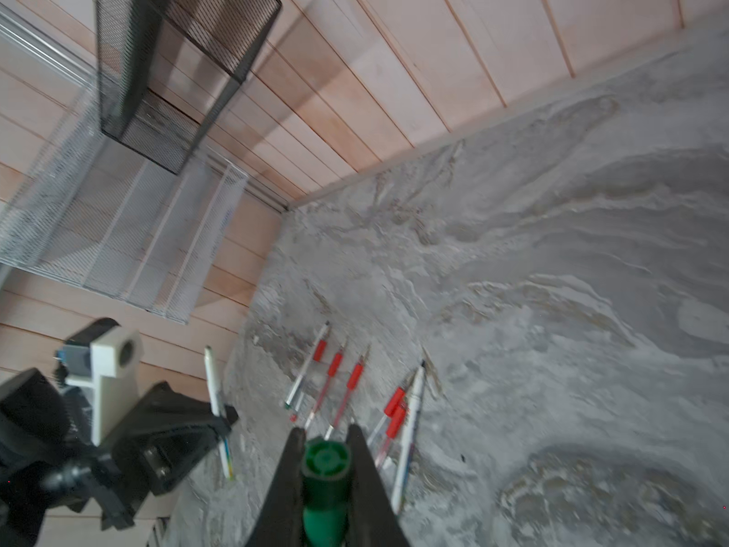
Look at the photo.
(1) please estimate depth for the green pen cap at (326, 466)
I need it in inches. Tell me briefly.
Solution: Approximately 2.9 in.
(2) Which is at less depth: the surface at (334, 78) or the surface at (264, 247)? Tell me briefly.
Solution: The surface at (334, 78).
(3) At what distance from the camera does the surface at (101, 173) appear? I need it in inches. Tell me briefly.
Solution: Around 19.9 in.
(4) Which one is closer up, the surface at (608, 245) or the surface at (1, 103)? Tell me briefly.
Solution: the surface at (608, 245)
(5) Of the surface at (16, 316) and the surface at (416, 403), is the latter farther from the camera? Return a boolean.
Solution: false
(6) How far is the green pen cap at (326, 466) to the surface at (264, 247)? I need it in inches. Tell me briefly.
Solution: About 30.0 in, straight-line.
